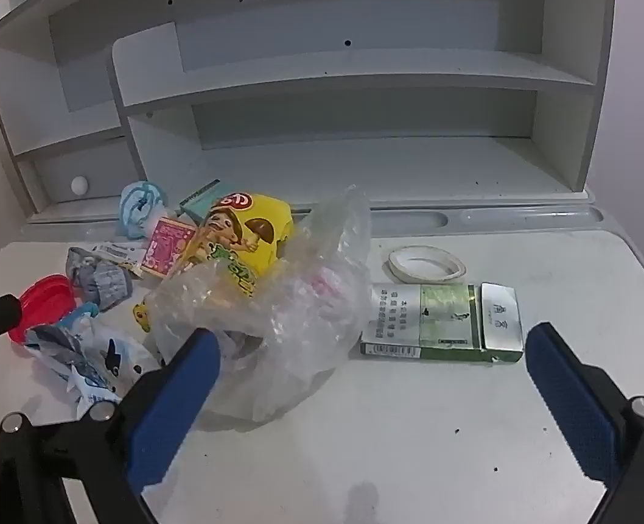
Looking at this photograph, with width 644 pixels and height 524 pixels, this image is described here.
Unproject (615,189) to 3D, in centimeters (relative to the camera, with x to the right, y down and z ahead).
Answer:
(53.1, -12.6, 52.1)

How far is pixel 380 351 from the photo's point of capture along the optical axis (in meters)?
0.25

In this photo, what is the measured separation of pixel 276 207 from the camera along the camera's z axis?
328 mm

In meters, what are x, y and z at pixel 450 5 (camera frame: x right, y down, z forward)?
(0.159, -0.334, 0.385)

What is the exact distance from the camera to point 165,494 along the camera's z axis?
0.660 ft

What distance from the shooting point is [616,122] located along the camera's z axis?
438mm

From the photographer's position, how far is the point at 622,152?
47.0cm

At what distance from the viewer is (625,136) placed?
1.473ft

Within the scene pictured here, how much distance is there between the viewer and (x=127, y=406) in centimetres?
7.2

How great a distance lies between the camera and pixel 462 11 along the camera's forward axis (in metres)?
0.39

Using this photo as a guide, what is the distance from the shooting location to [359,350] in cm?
25.8

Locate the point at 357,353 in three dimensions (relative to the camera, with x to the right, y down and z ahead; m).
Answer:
(0.024, 0.064, 0.257)
